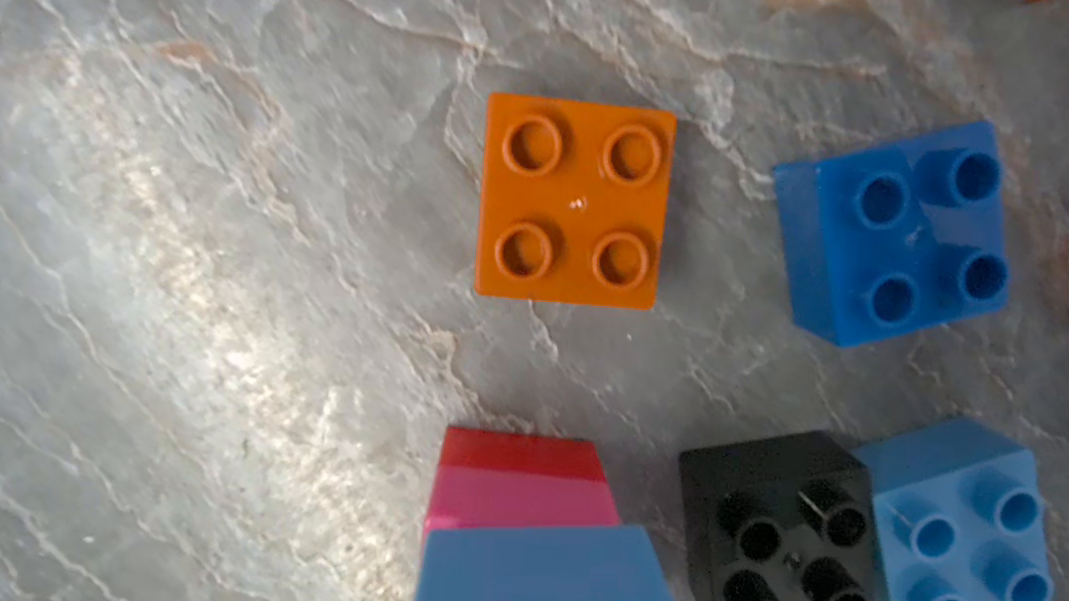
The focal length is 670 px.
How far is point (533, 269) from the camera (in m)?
0.113
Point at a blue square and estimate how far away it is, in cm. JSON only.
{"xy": [886, 215], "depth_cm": 11.3}
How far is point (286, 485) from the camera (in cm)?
13.9
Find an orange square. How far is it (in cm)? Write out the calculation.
Location: (574, 194)
Edge pixels: (482, 193), (665, 211)
Size in the image = √((665 − 482)² + (211 − 193)²) = 184 px
Physical size ≈ 3.1 cm
Distance = focal length × physical size ÷ size in the image = 670 × 3.1 ÷ 184 = 11.3 cm
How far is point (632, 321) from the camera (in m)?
0.136
